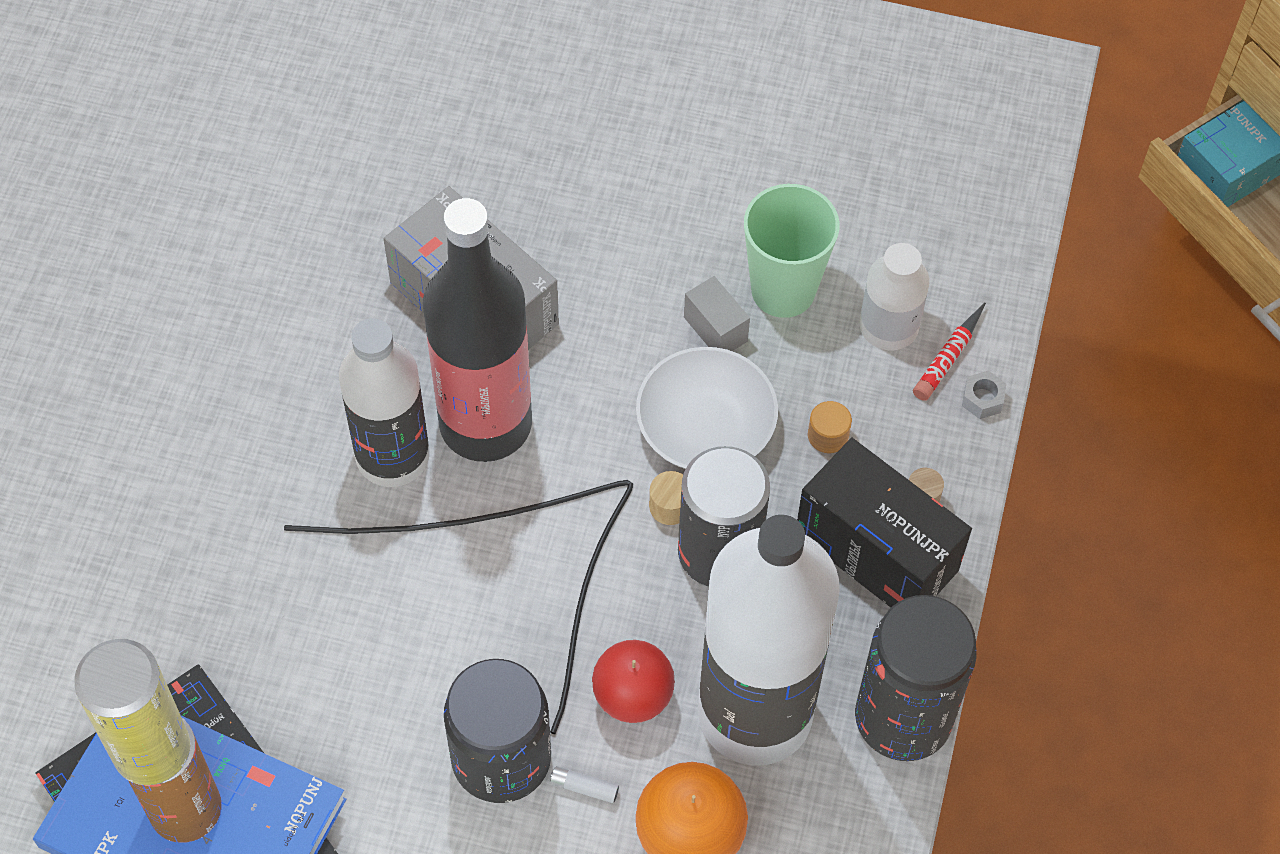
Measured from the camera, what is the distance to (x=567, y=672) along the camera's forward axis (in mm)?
1802

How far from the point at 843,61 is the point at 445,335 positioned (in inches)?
21.47

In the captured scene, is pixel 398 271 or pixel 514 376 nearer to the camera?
pixel 514 376

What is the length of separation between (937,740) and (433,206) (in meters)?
0.595

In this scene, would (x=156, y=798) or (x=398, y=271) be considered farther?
(x=398, y=271)

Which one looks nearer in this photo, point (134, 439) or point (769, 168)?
point (134, 439)

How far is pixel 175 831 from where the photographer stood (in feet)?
5.492

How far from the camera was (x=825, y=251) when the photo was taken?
1.870 meters

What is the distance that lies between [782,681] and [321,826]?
35.9 centimetres

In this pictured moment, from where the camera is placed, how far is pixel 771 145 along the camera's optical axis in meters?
2.041

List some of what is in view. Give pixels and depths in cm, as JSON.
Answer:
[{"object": "bottle", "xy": [894, 298], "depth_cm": 188.0}, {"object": "marker", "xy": [946, 357], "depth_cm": 192.6}]

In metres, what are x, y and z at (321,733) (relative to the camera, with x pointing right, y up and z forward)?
(-0.241, -0.232, 1.781)

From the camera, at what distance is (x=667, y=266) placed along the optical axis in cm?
198.1

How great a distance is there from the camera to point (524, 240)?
1.992m

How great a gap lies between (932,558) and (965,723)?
88.6 cm

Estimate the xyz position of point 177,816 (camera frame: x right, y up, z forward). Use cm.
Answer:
(-32.4, -27.3, 164.7)

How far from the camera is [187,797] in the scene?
162.7 cm

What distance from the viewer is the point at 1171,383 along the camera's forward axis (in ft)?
9.252
